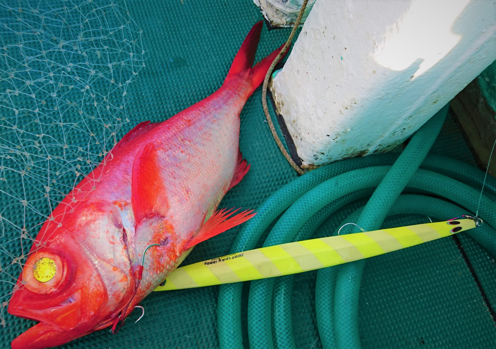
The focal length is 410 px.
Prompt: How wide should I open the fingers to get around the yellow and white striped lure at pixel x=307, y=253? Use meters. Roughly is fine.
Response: 0.03 m.

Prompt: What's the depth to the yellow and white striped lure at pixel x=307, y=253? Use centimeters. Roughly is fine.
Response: 43 cm.

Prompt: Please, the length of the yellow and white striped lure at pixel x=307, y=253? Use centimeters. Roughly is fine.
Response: 34 cm.

